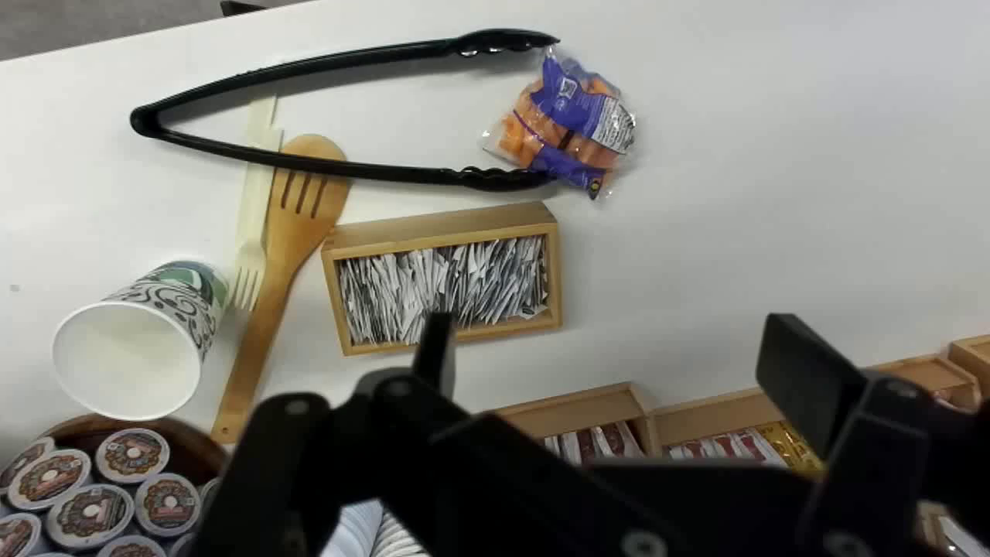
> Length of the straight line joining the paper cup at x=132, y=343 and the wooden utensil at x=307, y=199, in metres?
About 0.162 metres.
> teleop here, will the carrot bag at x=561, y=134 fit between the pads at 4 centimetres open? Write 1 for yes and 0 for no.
0
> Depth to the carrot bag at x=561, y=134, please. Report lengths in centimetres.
About 43.7 centimetres.
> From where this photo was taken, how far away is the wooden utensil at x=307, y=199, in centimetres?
About 45.6 centimetres.
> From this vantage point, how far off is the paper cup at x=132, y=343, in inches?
About 16.0 inches.
